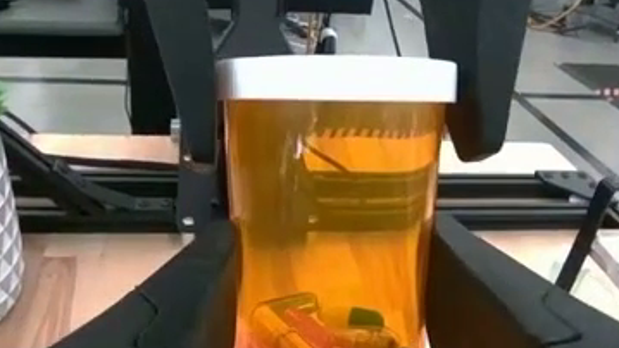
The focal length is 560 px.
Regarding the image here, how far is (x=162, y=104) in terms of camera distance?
855 mm

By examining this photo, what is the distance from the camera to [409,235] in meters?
0.097

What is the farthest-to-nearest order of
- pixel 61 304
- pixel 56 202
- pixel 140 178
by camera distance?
pixel 140 178
pixel 56 202
pixel 61 304

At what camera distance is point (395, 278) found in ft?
0.317

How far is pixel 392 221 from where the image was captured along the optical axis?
9.5 cm

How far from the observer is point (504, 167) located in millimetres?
648

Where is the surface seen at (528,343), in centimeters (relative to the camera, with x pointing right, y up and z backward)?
(2.6, -2.0, -6.9)

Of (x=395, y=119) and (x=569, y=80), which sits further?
(x=569, y=80)

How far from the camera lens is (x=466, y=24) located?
109 millimetres

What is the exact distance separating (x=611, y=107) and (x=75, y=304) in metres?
3.252

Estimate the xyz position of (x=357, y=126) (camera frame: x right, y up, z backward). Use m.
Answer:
(0.008, 0.008, -0.090)

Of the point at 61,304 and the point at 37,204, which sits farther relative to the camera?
the point at 37,204

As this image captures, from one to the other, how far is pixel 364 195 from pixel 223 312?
2.9 cm

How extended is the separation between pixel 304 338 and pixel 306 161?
30mm

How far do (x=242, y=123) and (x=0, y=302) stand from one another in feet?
1.202

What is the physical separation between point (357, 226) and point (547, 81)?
353.9cm

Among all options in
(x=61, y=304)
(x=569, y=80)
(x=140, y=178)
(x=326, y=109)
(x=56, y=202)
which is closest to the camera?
(x=326, y=109)

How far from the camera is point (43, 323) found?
395mm

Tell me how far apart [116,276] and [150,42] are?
0.450 m

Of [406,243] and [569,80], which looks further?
[569,80]

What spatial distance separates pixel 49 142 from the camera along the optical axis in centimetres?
58.8

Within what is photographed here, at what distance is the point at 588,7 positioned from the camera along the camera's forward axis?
14.071ft

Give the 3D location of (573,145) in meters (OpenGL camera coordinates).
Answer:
(1.204, 0.134, -2.645)
